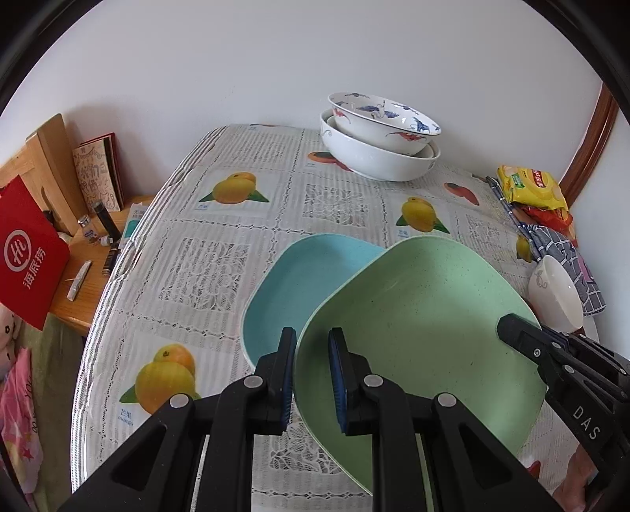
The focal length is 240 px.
Next: point (358, 153) or point (303, 85), which is closer to the camera? Tell me briefly. Between point (358, 153) and point (303, 85), the one more in the foreground is point (358, 153).
I wonder if point (137, 227) is further away from the camera than point (305, 92). No.
Compared with point (307, 158), is point (370, 393) farther from the camera? No.
How much distance separates the camera from point (236, 187)? (in cm) Tell me briefly. Looking through the camera, point (236, 187) is about 29.0 centimeters away.
What's the straight distance from point (303, 85) over to point (307, 158)? (in cm) Tell me briefly. The distance from point (303, 85) to point (307, 158) is 17.3 centimeters.
